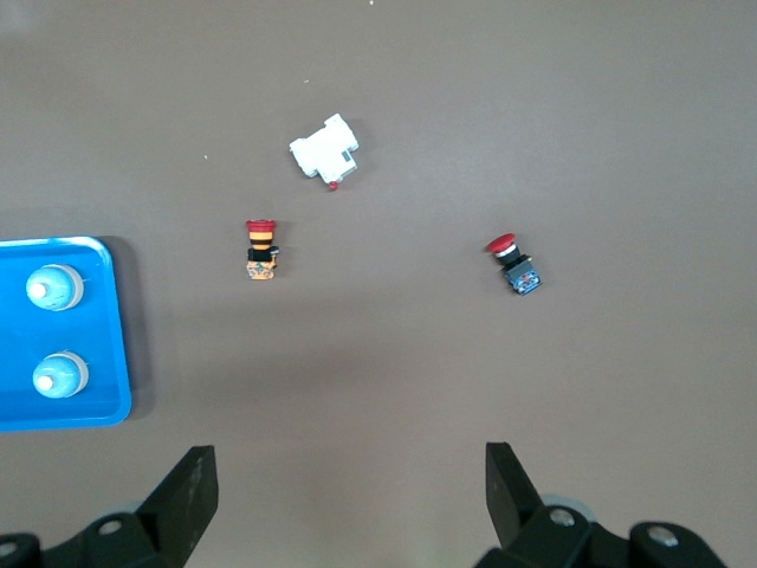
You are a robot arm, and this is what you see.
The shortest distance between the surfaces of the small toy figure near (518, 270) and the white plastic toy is 0.196 m.
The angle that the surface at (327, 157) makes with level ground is 3 degrees.
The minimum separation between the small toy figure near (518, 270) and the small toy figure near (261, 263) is 0.275 m.
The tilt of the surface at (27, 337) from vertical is 89 degrees.
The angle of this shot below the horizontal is 83 degrees.
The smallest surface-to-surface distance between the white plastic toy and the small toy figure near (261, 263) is 0.075 m.
